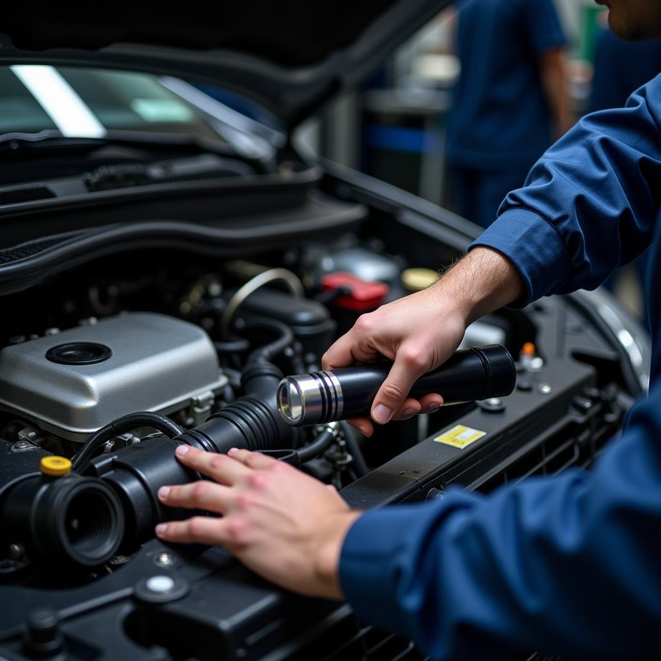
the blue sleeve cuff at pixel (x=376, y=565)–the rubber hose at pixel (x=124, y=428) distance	28.1 centimetres
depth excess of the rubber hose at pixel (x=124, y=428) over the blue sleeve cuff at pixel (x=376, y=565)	17.8 centimetres
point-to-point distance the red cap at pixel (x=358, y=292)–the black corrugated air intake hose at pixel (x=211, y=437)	42.7 centimetres
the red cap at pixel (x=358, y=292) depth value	139.7 centimetres
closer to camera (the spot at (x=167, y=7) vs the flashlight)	The flashlight
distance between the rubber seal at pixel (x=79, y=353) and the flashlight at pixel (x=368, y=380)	27.1 centimetres
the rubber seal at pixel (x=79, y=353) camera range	110.2 centimetres
